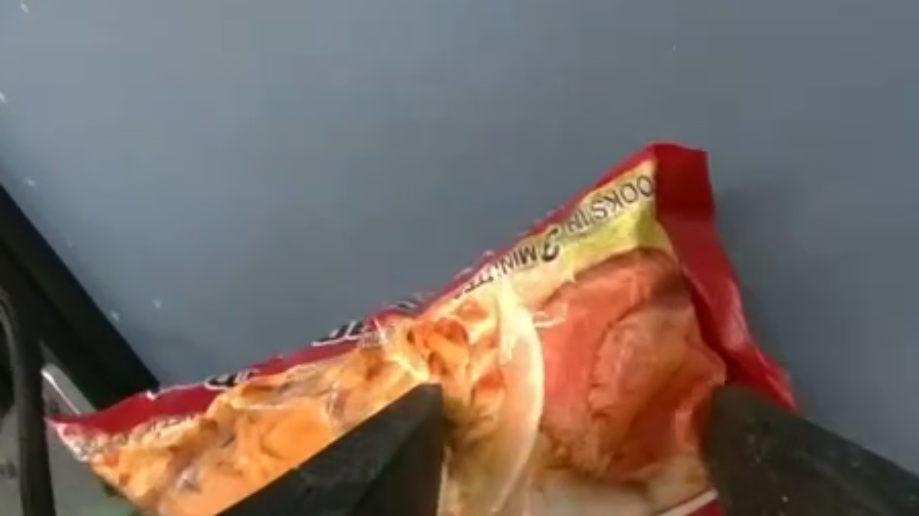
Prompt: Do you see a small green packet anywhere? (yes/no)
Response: No.

Prompt: At which pixel can you see the red noodle packet, and how far away, in cm? (Use "unknown" if it's out of view.)
Response: (572,383), 9.6 centimetres

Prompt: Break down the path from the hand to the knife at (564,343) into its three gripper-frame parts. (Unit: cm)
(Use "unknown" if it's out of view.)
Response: unknown

